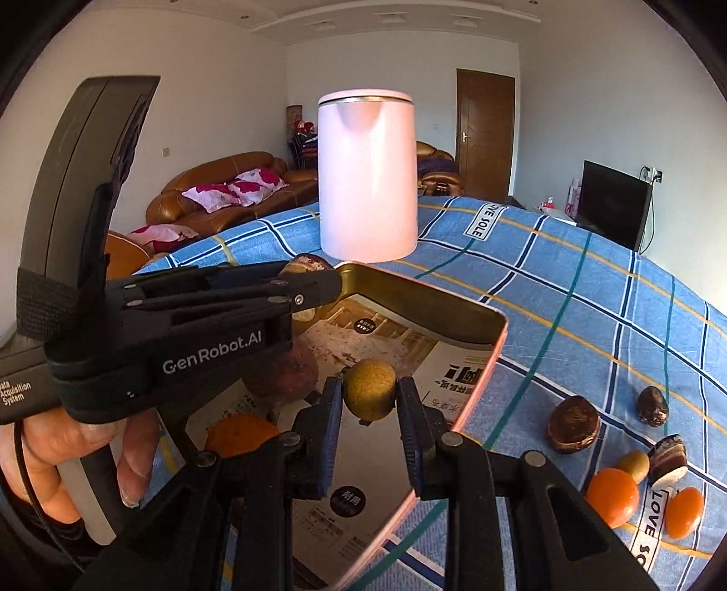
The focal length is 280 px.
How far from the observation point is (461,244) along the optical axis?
1.209ft

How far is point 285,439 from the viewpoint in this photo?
2.98 inches

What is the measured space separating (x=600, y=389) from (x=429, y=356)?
0.510 ft

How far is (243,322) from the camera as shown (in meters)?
0.071

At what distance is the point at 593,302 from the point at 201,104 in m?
3.447

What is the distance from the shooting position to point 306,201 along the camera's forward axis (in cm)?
271.3

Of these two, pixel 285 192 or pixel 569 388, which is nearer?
pixel 569 388

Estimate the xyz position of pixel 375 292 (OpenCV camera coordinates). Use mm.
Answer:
(8, -19, 250)

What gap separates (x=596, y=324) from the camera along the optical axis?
0.753ft

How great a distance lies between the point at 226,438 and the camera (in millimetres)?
120

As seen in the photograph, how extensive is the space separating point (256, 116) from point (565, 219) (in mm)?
3719

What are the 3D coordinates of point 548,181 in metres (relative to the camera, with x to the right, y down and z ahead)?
(1.998, -1.447, 2.335)

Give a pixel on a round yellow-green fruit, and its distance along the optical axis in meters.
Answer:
(369, 394), 0.109 meters

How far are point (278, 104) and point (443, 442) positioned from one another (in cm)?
459.7

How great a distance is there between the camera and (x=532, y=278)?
299mm

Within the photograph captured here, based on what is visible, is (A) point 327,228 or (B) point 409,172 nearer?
(B) point 409,172

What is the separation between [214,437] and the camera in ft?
0.398

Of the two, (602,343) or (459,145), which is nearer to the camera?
(602,343)
